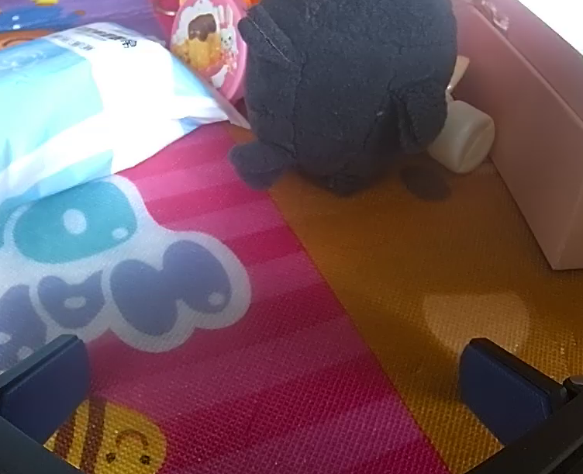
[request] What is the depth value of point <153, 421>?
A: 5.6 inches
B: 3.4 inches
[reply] A: 5.6 inches
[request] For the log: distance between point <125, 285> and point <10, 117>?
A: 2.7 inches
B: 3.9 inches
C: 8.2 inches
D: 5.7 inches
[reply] A: 2.7 inches
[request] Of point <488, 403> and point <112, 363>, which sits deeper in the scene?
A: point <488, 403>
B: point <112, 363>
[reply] B: point <112, 363>
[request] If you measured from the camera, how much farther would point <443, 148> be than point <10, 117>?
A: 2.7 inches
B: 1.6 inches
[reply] B: 1.6 inches
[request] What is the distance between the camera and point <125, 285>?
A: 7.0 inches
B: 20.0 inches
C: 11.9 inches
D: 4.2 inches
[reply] A: 7.0 inches
